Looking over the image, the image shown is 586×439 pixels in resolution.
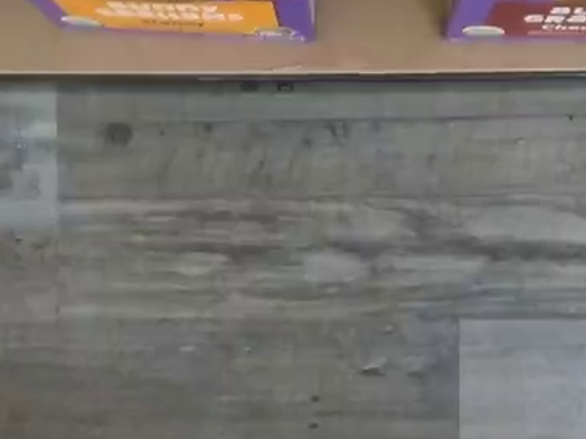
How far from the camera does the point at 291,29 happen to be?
19.70 inches

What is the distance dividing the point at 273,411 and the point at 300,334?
0.050m

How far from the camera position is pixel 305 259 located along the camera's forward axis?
0.591m

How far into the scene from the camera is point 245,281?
23.29 inches

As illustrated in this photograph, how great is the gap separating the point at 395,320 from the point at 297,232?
0.081m

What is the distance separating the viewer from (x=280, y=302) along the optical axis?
59.0 cm

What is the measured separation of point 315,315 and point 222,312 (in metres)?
0.057

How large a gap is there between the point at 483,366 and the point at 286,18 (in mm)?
244

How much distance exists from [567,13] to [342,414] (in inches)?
10.53

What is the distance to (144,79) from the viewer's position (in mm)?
602

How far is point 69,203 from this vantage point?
60.1 centimetres

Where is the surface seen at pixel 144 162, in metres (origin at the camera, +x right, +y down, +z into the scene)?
(-0.092, -0.035, 0.599)

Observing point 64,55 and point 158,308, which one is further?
point 158,308

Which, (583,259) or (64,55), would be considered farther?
(583,259)

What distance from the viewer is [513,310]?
0.582m

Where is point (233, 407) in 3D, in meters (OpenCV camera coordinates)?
(-0.037, 0.116, 0.588)

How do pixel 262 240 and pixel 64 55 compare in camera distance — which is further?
pixel 262 240

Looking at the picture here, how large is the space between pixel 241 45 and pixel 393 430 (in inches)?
9.66

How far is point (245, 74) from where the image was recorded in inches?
21.06

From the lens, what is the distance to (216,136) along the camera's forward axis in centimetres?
59.8

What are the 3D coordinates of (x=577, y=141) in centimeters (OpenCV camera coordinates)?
(17.1, -4.7, 58.6)
